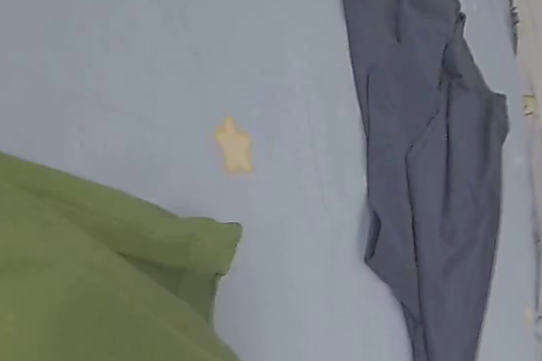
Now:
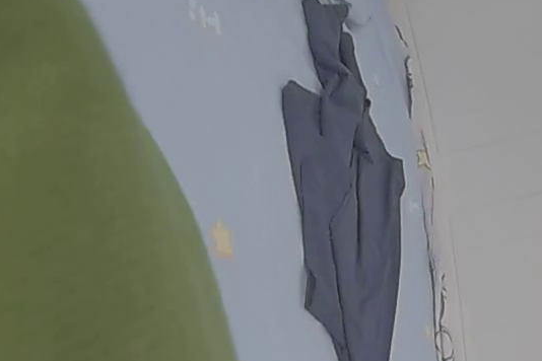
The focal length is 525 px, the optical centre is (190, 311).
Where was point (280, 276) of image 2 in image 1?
[332, 214]
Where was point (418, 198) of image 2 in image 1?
[524, 150]
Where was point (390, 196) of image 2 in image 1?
[489, 137]
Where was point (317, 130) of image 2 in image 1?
[392, 35]
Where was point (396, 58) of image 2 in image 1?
out of view
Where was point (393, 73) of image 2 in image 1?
[493, 4]
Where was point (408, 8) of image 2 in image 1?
out of view
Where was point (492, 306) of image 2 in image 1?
out of view
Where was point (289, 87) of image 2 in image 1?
out of view
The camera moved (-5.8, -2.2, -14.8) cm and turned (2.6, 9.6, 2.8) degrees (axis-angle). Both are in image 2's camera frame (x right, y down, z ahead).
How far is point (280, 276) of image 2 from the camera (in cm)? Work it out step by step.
In image 1: (332, 214)
Lens distortion: small
Without the rotation = (332, 214) rotated by (-2.6, -9.6, -2.8) degrees = (236, 237)
Shift in x = 236 − 280 = -44 px
Pixels from centre = 236 − 190 = 46 px
Depth = (focal length × move right − pixels from centre × move ahead) ÷ shift = (525 × (-5.8) − 46 × (-14.8)) ÷ (-44) = (-3045 − (-680.8)) ÷ (-44) = -2364.2 ÷ (-44) = 53.7 cm
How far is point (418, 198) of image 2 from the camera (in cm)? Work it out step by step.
In image 1: (524, 150)
Lens distortion: too large to triangulate
Estimated depth ≈ 99.7 cm
